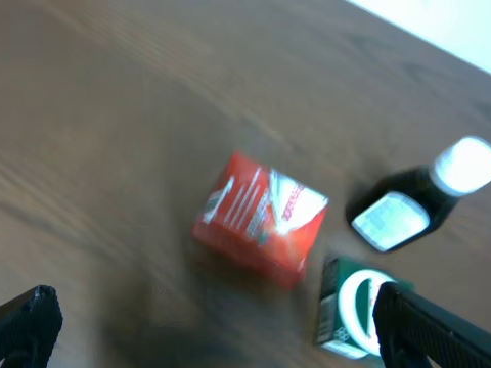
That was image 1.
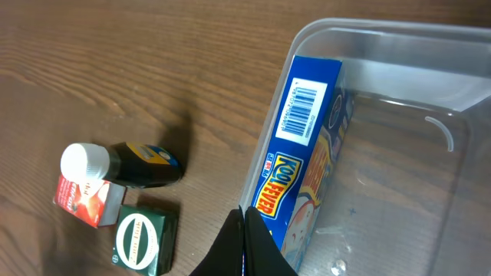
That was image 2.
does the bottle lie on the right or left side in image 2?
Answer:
left
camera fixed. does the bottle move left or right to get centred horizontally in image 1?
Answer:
left
